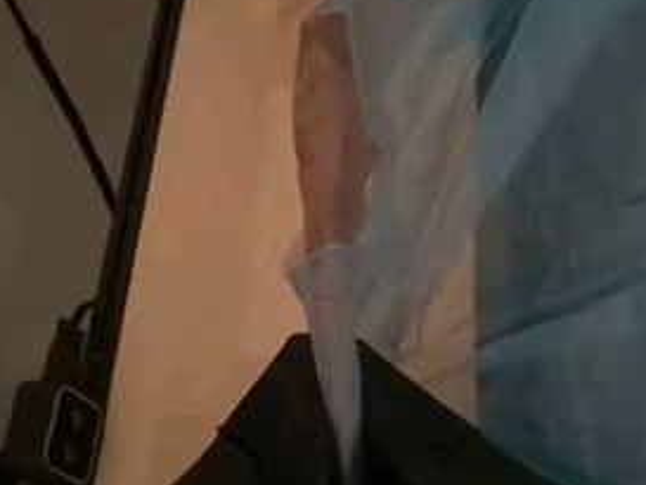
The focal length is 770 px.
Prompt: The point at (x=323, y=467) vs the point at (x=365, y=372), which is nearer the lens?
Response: the point at (x=323, y=467)

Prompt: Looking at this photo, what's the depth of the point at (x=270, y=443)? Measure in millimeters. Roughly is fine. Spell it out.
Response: seventy-one millimetres

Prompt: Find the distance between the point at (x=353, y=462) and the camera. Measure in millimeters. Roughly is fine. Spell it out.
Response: eighty-two millimetres

